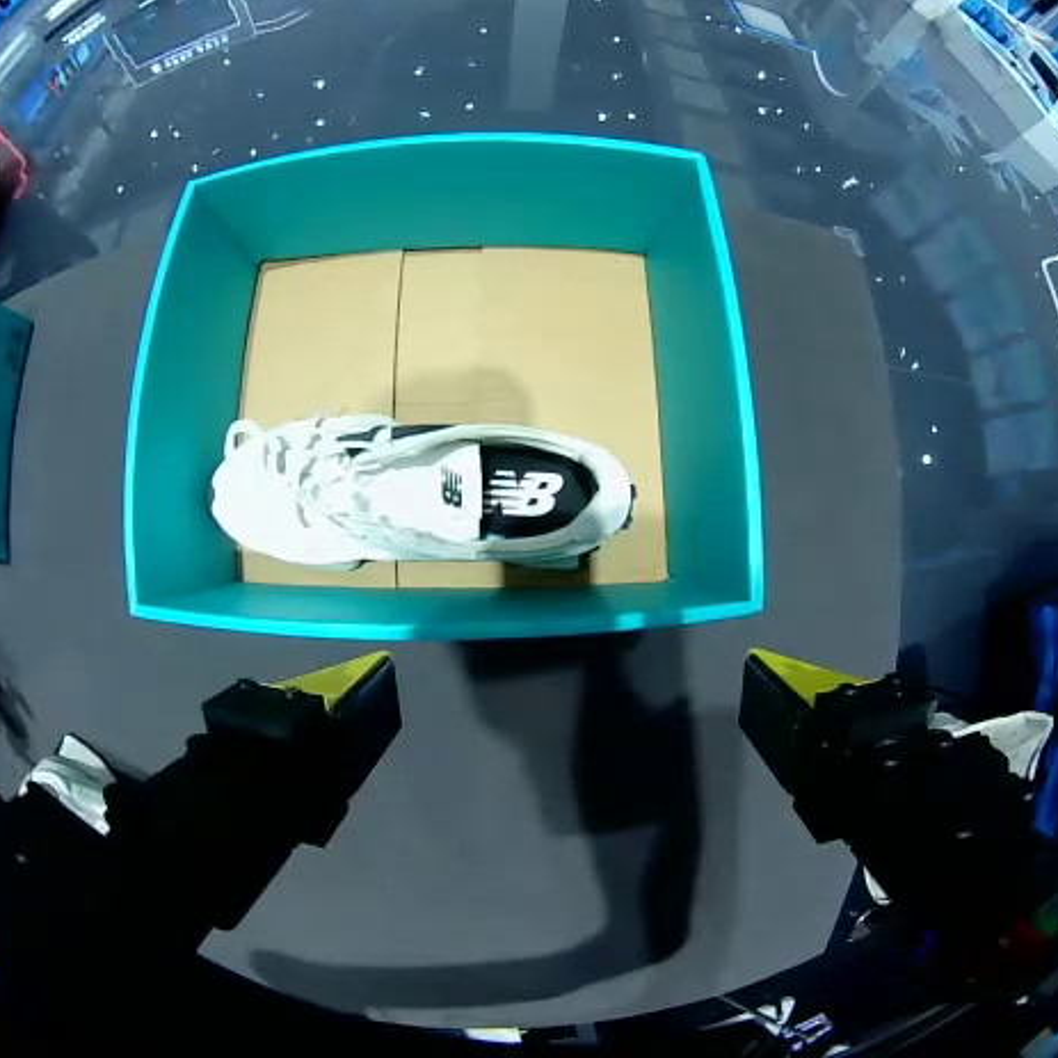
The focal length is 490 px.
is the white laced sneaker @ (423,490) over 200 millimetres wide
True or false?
false
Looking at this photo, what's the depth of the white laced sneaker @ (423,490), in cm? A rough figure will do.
27
